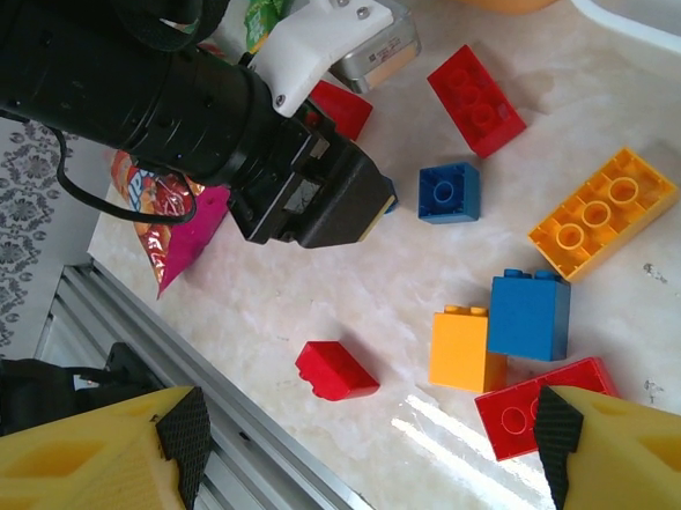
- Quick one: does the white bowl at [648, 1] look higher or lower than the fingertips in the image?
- Higher.
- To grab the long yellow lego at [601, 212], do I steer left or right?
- right
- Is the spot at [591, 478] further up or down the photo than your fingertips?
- Down.
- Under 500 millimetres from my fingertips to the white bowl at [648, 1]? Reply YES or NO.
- YES
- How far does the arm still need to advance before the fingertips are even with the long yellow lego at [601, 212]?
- 137 millimetres forward.
